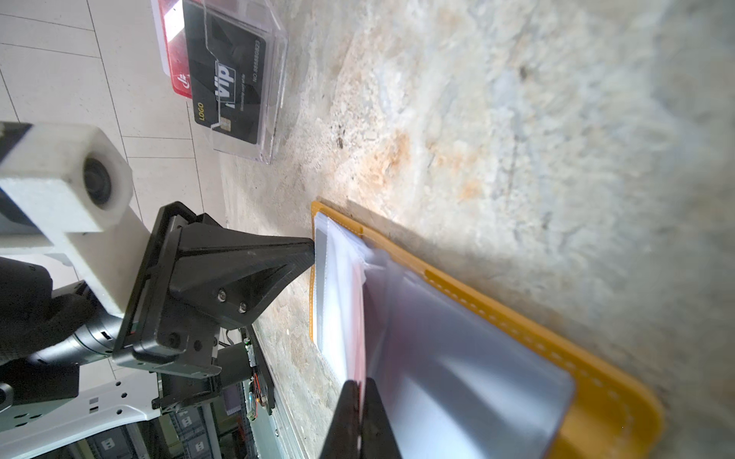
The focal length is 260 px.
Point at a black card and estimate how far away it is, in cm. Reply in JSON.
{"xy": [226, 74], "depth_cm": 19.8}
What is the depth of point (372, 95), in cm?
10.8
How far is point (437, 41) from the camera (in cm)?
7.9
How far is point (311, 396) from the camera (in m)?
0.24
